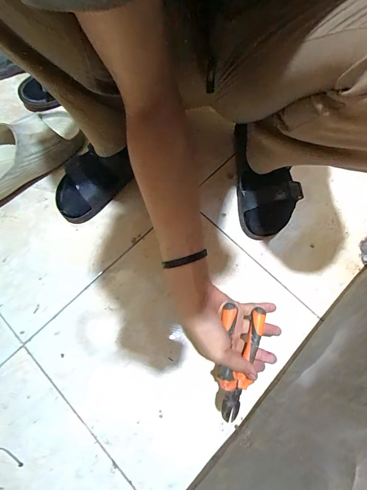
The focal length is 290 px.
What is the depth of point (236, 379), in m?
0.379
